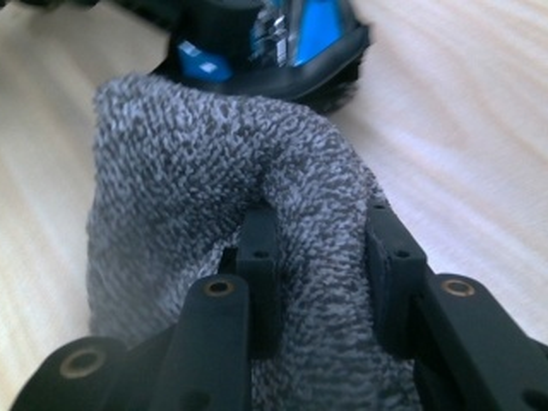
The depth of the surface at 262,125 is 8.2 centimetres.
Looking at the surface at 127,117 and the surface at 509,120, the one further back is the surface at 509,120.
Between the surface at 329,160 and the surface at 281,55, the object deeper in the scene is the surface at 281,55.
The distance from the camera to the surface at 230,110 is 8.4 centimetres.
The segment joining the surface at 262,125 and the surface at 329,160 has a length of 1.7 centimetres.
